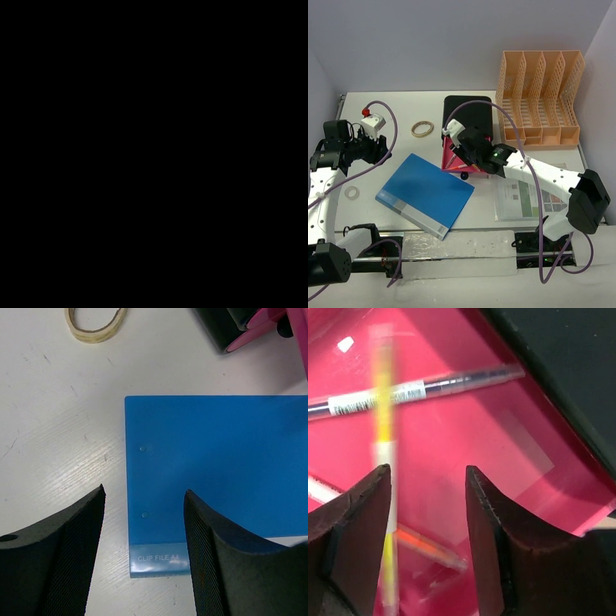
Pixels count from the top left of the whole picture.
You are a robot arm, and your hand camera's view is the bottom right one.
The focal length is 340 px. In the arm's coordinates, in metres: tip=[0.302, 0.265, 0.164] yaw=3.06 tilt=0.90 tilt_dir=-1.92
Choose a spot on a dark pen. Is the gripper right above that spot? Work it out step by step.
Dark pen: pixel (440, 383)
Spot straight below the gripper: (409, 462)
Gap right in the picture ≈ 0.014 m
Gap up in the picture ≈ 0.041 m
Picture right, in the arm's axes = (cos(yaw), sin(yaw)) = (cos(3.06), sin(3.06)) = (-0.997, 0.082)
Picture up, in the arm's axes = (-sin(yaw), cos(yaw)) = (-0.082, -0.997)
Move = gap right * picture right + gap up * picture up = 0.014 * (-0.997, 0.082) + 0.041 * (-0.082, -0.997) = (-0.017, -0.040) m
Goal = tip + move = (0.302, 0.265) + (-0.017, -0.040) = (0.285, 0.225) m
Distance to move = sqrt((-0.017)^2 + (-0.040)^2) = 0.043 m
Lined up (within 0.02 m)? 0.043 >= 0.02, so no
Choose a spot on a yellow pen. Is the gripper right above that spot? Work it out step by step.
Yellow pen: pixel (381, 397)
Spot straight below the gripper: (409, 462)
Gap right in the picture ≈ -0.016 m
Gap up in the picture ≈ 0.034 m
Picture right, in the arm's axes = (cos(yaw), sin(yaw)) = (cos(3.06), sin(3.06)) = (-0.997, 0.082)
Picture up, in the arm's axes = (-sin(yaw), cos(yaw)) = (-0.082, -0.997)
Move = gap right * picture right + gap up * picture up = -0.016 * (-0.997, 0.082) + 0.034 * (-0.082, -0.997) = (0.013, -0.035) m
Goal = tip + move = (0.302, 0.265) + (0.013, -0.035) = (0.315, 0.230) m
Distance to move = sqrt(0.013^2 + (-0.035)^2) = 0.037 m
Lined up (within 0.02 m)? 0.037 >= 0.02, so no
